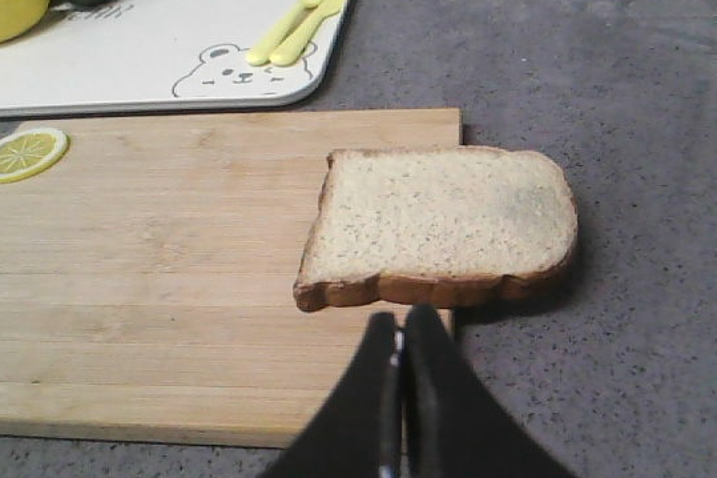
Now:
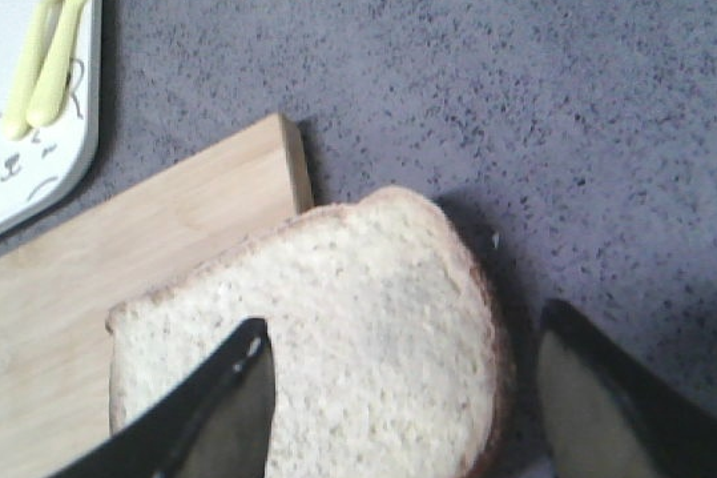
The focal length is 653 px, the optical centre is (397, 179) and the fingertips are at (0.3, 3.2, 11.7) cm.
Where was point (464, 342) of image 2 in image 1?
[557, 224]
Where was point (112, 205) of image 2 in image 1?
[329, 114]
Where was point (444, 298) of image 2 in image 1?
[551, 205]
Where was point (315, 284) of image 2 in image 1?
[474, 177]
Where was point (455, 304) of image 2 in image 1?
[557, 209]
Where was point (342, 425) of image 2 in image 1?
[474, 235]
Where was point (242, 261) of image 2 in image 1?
[430, 154]
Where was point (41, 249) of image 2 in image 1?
[269, 119]
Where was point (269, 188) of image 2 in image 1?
[443, 138]
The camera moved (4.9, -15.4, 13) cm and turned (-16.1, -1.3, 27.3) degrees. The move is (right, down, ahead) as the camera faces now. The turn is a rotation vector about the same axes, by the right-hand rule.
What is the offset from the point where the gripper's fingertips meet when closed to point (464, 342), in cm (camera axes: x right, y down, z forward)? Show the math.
In image 1: (557, 224)
Lens distortion: small
With the camera's turn undone = (557, 224) rotated by (16.1, 1.3, -27.3) degrees = (537, -42)
Disparity in y = -42 - 342 = -384 px
Pixels from centre = -42 - 179 = -221 px
Depth = (focal length * move down - pixels from centre * move ahead) / disparity = (653 * (-15.4) - (-221) * 13) / (-384) = (-10056.2 - (-2873)) / (-384) = -7183.2 / (-384) = 18.7 cm
Right of the camera = (x - centre x) * depth / focal length = (464 - 397) * 18.7 / 653 = 1.9 cm
Down from the camera = (y - centre y) * depth / focal length = (342 - 179) * 18.7 / 653 = 4.7 cm
From the fingertips = (right, down, depth) - fingertips = (1.9, 4.7, 18.7) - (0.3, 3.2, 11.7) = (1.6, 1.5, 7.0) cm
Between the fingers? no
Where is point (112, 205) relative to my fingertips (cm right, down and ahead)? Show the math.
In image 1: (329, 114)
Lens distortion: small
With the camera's turn undone = (329, 114) rotated by (16.1, 1.3, -27.3) degrees = (271, -35)
Disparity in y = -35 - 205 = -240 px
Pixels from centre = -35 - 179 = -214 px
Depth = (focal length * move down - pixels from centre * move ahead) / disparity = (653 * (-15.4) - (-214) * 13) / (-240) = (-10056.2 - (-2782)) / (-240) = -7274.2 / (-240) = 30.3 cm
Right of the camera = (x - centre x) * depth / focal length = (112 - 397) * 30.3 / 653 = -13.2 cm
Down from the camera = (y - centre y) * depth / focal length = (205 - 179) * 30.3 / 653 = 1.2 cm
From the fingertips = (right, down, depth) - fingertips = (-13.2, 1.2, 30.3) - (0.3, 3.2, 11.7) = (-13.5, -2.0, 18.6) cm
Between the fingers? no
